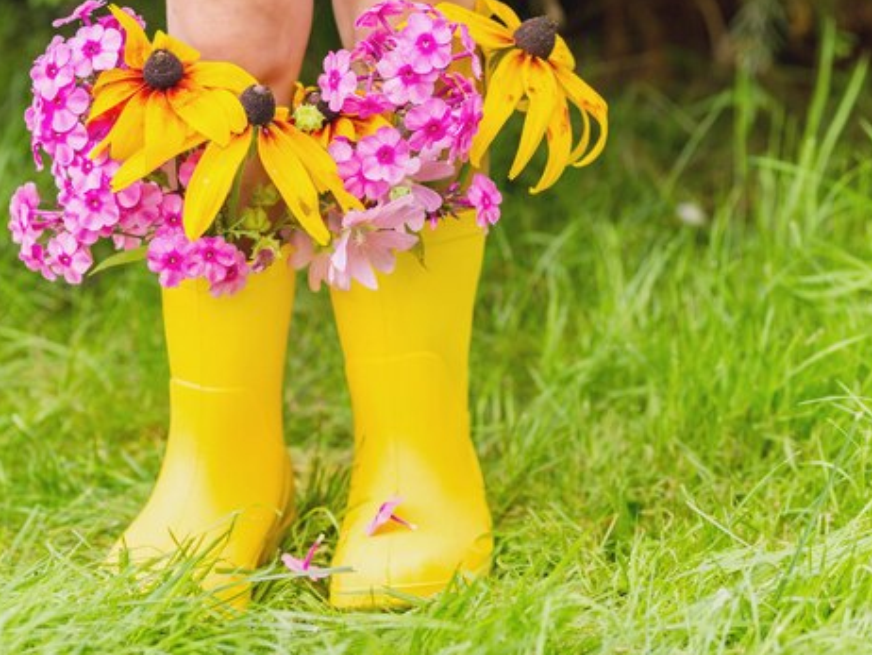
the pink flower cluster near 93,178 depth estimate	1.299 m
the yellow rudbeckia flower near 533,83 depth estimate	1.334 m
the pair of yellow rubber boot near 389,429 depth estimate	1.389 m
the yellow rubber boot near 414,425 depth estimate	1.387 m
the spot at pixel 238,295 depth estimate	1.349 m
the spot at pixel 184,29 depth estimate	1.333 m
